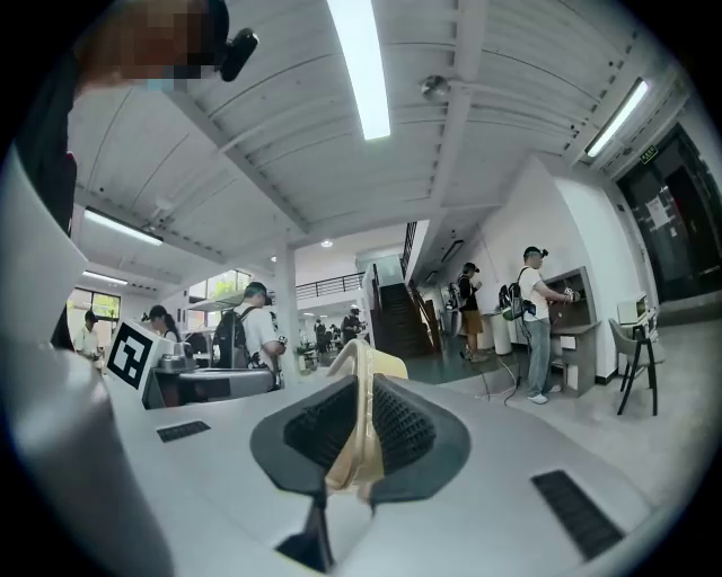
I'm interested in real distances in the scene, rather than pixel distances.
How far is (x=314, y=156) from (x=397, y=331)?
4.663 m

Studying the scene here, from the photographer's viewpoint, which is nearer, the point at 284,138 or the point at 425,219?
the point at 284,138

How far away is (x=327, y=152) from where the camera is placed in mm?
1528

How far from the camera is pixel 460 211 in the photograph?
109.84 inches

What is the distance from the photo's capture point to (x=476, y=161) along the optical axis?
1694mm

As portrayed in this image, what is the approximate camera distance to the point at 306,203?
7.383 ft

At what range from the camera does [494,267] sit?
2984 mm

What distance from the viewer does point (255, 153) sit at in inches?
52.00

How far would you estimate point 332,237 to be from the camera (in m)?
2.771

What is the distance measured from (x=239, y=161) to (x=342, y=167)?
1.119 metres

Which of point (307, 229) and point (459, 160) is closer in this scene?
point (459, 160)

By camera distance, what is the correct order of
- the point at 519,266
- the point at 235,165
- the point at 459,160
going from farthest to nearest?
the point at 519,266
the point at 459,160
the point at 235,165

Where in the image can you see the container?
(358,450)

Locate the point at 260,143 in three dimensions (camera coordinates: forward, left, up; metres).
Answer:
(1.229, 1.036, 1.458)

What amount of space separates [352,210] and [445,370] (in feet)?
9.867

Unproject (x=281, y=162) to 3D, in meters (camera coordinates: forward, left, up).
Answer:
(1.524, 0.916, 1.410)

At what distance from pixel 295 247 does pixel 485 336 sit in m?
4.170

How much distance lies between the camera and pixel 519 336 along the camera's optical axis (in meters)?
2.459
